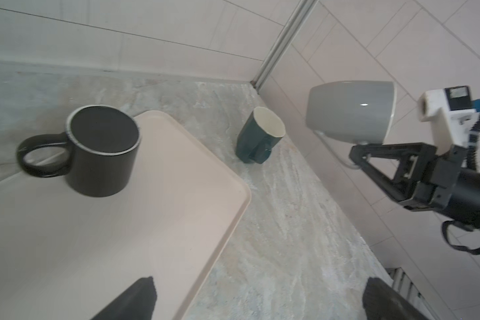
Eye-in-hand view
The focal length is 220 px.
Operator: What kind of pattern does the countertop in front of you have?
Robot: It has a mottled, marble-like pattern in grey tones.
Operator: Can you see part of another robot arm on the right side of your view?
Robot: Yes, you can.
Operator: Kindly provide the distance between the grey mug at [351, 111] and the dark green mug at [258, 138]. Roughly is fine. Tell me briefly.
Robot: The grey mug at [351, 111] and the dark green mug at [258, 138] are 23 cm apart.
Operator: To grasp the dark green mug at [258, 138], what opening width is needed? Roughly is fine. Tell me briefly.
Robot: The span of the dark green mug at [258, 138] from edge to edge is 8 cm.
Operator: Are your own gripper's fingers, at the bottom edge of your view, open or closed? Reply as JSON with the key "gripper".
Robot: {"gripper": "open"}
